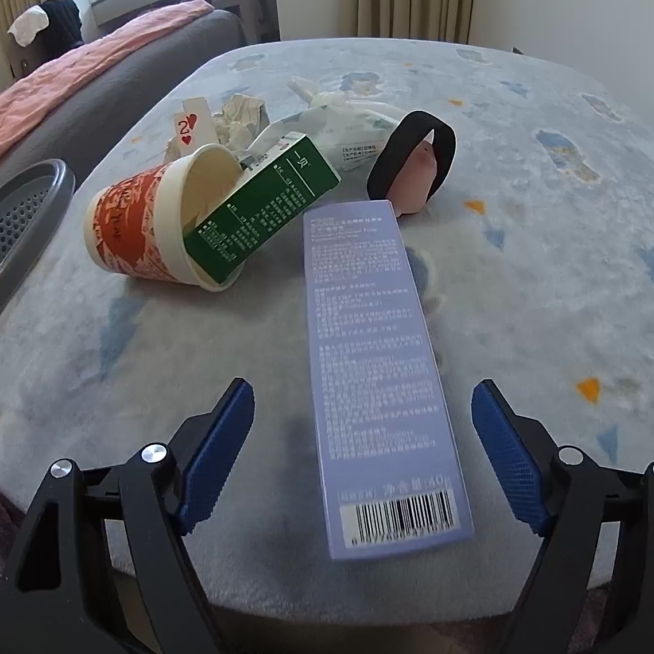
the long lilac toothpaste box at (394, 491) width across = 1.7in.
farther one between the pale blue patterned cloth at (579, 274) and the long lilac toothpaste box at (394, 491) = The pale blue patterned cloth.
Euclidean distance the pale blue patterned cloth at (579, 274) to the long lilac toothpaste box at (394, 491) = 6.6in.
